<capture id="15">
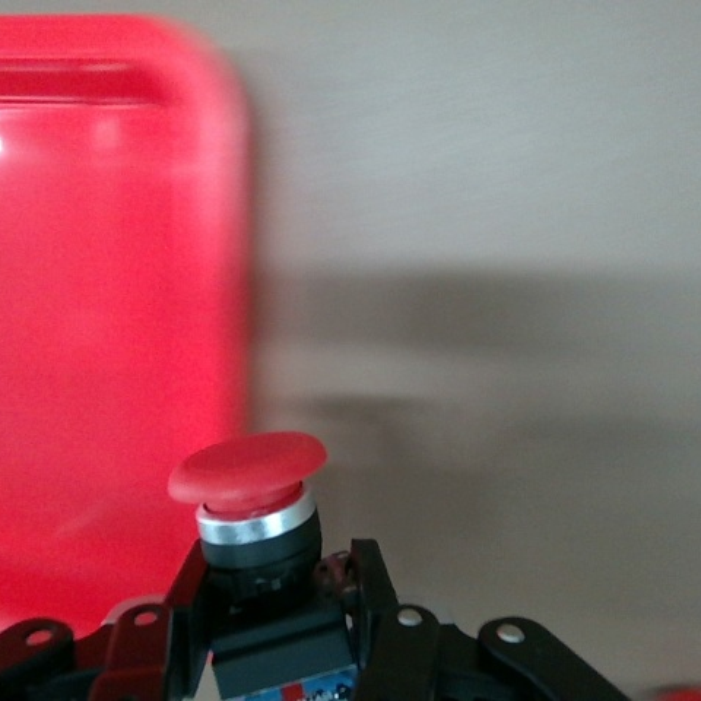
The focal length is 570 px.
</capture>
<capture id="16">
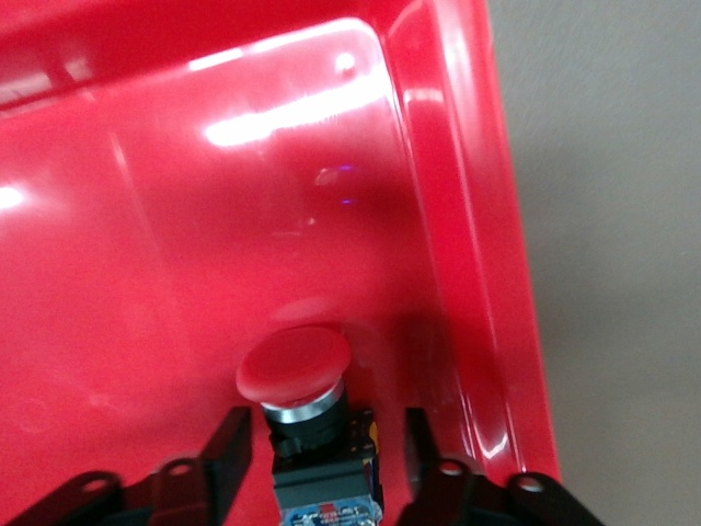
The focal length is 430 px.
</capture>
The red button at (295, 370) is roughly 4.0 cm across.
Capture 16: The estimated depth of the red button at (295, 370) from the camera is 13.8 cm.
